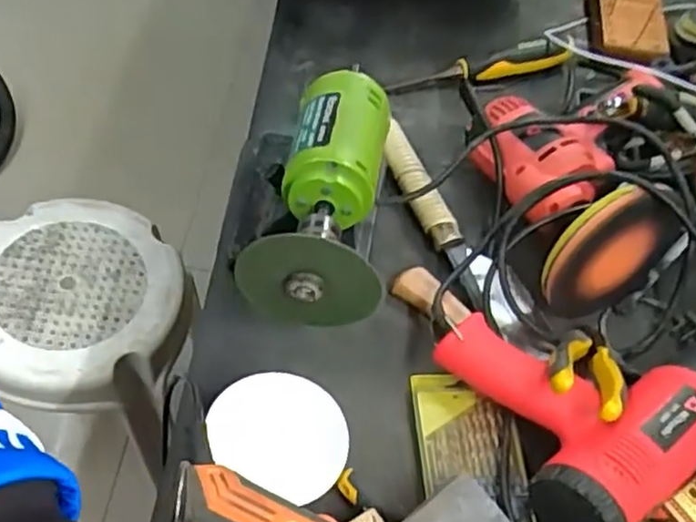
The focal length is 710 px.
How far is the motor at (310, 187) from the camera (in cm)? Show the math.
Edge pixels: (330, 71), (316, 327)
True size: about 20.6 cm
Size in the image = sqrt((330 - 316)^2 + (327 - 71)^2) = 256 px
Distance from the camera = focal length * true size / size in the image = 710 * 20.6 / 256 = 57.1 cm
